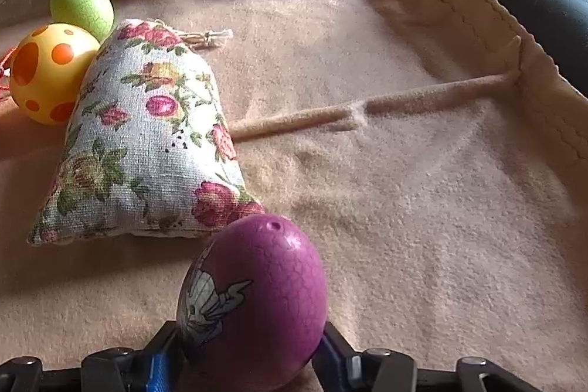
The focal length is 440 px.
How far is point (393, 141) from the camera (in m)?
0.237
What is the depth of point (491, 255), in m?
0.188
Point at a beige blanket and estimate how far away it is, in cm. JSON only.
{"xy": [449, 212], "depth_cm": 20.4}
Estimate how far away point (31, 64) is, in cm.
21.4
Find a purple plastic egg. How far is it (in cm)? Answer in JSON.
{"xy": [254, 301], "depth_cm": 10.2}
